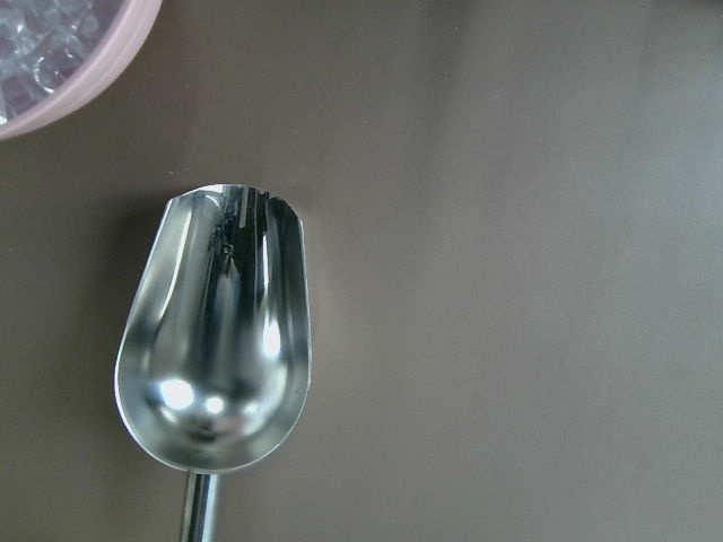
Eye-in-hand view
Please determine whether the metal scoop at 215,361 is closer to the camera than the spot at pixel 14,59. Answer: No
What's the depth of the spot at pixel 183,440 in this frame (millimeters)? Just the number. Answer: 270
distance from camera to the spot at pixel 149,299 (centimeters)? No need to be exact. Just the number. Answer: 27
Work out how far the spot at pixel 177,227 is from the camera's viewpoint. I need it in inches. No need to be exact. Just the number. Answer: 11
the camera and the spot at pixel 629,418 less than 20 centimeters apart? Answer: No
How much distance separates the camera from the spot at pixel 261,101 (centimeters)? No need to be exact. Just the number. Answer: 28
